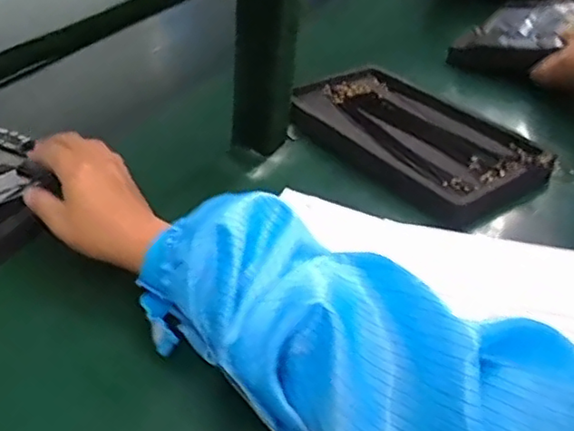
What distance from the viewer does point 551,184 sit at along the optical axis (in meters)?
0.565

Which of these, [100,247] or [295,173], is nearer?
[100,247]

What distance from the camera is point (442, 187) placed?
54.0 centimetres

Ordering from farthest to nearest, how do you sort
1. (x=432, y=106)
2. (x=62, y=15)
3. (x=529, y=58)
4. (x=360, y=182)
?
(x=62, y=15) → (x=529, y=58) → (x=432, y=106) → (x=360, y=182)

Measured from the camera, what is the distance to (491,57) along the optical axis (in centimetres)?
78.8

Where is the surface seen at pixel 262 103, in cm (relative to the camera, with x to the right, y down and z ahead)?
(-2.2, -10.0, 55.4)

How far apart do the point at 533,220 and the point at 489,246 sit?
0.094 meters

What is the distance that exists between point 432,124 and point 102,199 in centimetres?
35.5

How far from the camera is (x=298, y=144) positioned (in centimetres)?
60.4

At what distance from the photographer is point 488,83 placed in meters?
0.807

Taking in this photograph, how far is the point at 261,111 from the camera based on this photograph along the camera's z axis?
557 millimetres

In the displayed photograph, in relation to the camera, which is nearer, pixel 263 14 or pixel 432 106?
pixel 263 14

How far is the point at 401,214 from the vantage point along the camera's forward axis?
0.523 m

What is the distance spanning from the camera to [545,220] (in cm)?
56.1

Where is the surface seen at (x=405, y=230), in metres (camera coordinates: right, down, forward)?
(0.098, 0.012, 0.509)

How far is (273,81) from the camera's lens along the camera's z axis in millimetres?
541

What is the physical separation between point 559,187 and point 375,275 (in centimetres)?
30.5

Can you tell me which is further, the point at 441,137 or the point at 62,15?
the point at 62,15

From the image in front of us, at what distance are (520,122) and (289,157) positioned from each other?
327 millimetres

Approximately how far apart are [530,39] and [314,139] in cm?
34.9

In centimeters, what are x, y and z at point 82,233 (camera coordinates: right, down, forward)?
(-13.6, 1.2, 40.5)

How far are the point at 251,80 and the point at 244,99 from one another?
21 millimetres

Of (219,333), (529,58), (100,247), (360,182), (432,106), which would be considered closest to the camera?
(219,333)
